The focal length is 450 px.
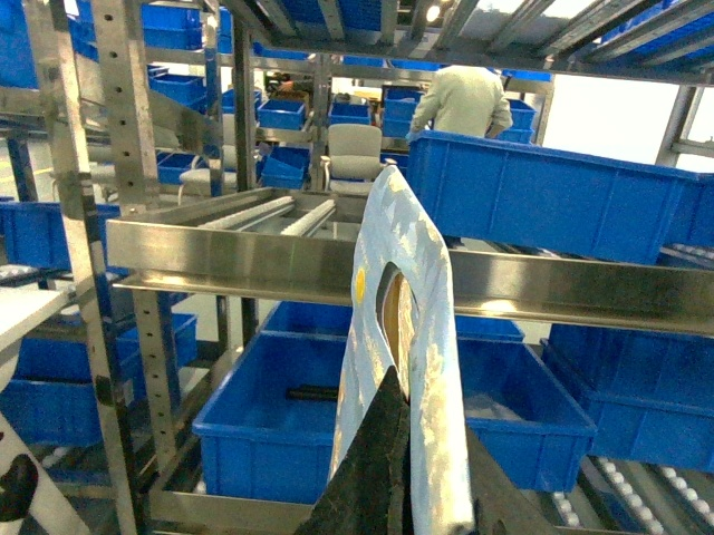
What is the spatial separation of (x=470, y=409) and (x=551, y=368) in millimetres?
248

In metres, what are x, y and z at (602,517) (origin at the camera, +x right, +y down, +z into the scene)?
(0.497, 0.508, 0.938)

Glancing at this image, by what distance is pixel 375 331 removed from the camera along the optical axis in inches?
4.75

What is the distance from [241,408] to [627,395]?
0.904m

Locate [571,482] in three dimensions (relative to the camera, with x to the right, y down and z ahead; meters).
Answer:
(0.447, 0.448, 0.972)

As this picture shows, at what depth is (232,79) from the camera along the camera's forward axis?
1.146 m

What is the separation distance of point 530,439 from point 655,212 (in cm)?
51.2

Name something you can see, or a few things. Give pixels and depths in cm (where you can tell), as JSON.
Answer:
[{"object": "flower gift bag", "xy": [401, 230], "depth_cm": 11.1}, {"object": "conveyor", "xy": [279, 251]}]

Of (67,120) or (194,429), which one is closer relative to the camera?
(67,120)

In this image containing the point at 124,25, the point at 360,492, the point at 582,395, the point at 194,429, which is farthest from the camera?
the point at 582,395

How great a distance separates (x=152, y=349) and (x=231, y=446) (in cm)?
24.5

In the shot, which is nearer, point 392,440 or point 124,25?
point 392,440

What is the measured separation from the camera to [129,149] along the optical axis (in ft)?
2.377

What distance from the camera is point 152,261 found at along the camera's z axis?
26.05 inches

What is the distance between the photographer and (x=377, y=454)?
7.0 cm

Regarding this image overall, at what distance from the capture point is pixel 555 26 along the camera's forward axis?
3.571ft

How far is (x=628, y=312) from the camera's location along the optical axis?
67.9 centimetres

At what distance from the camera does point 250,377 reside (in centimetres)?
112.3
